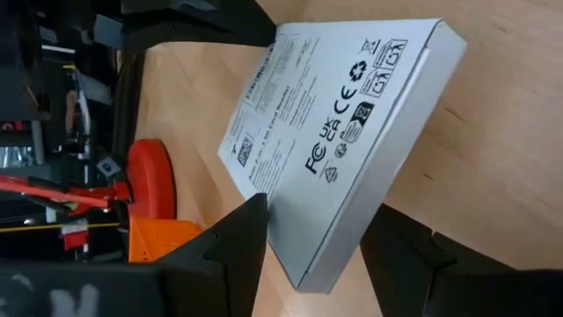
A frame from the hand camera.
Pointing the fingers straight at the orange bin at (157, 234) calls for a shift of 12 cm to the left and 9 cm down.
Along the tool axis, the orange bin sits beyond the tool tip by 11 cm.
